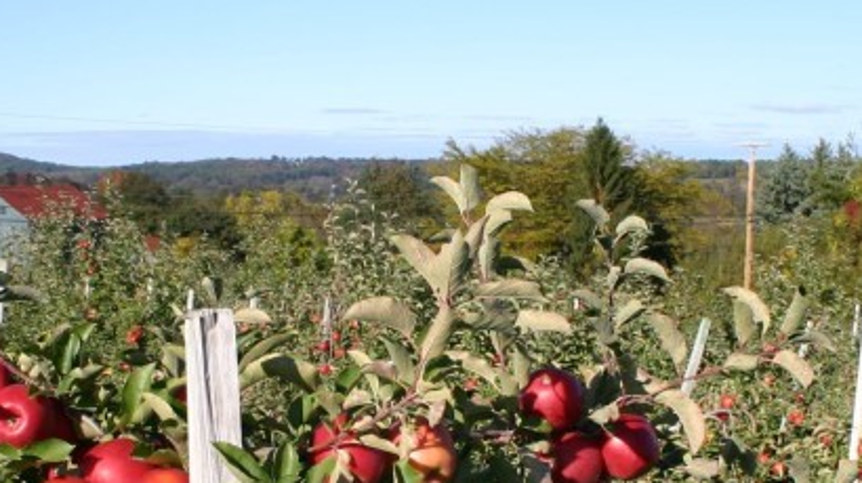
Is the apple cluster located at column 585, row 439's width under 0.1 meters?
No.

